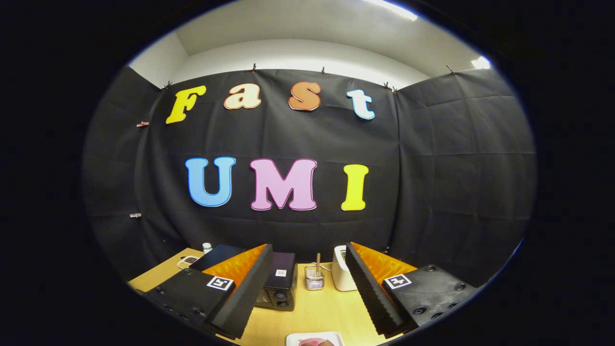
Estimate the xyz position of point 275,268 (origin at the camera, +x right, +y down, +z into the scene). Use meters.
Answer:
(-0.115, 0.324, 0.413)

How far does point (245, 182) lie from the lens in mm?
804

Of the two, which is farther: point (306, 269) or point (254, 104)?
point (254, 104)

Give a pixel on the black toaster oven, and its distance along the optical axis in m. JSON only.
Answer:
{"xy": [279, 283], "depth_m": 0.330}

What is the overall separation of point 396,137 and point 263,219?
1054 mm

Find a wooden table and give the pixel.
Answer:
(316,307)

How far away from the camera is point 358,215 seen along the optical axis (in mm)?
891

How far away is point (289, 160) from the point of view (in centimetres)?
84.3

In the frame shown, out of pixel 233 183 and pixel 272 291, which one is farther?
pixel 233 183

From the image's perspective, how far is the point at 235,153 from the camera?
800mm

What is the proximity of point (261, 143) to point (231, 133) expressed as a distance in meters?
0.203

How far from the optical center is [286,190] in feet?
2.738

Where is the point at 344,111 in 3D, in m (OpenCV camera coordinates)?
(0.209, -0.493, 0.901)

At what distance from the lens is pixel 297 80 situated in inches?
33.93

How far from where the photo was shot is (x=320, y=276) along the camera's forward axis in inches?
21.04

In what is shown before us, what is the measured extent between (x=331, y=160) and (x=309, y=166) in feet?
0.435

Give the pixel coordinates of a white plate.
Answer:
[314, 339]

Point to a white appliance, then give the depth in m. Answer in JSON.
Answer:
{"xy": [342, 273], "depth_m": 0.446}

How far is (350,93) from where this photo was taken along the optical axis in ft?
3.008

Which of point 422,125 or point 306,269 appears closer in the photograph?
point 306,269

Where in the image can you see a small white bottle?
[207,247]

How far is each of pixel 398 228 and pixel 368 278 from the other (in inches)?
41.37
